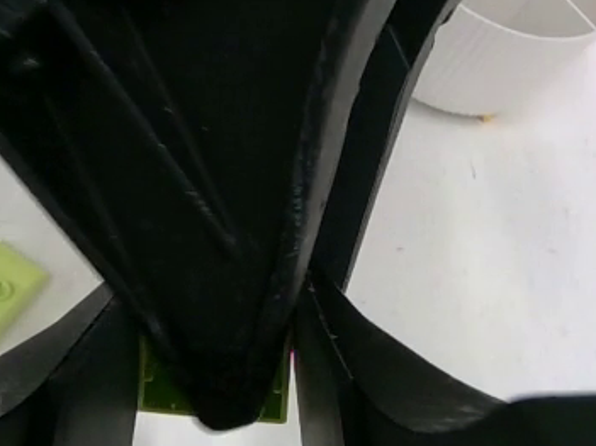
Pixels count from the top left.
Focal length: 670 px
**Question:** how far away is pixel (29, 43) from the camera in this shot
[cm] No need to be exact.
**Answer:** 10 centimetres

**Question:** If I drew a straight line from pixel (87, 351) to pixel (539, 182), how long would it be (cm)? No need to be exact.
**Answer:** 40 centimetres

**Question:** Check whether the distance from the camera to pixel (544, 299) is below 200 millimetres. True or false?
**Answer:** false

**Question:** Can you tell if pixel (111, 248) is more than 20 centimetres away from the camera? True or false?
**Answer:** false

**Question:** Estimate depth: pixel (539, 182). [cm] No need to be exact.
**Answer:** 44 centimetres

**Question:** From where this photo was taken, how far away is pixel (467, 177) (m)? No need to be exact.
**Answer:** 0.43 metres

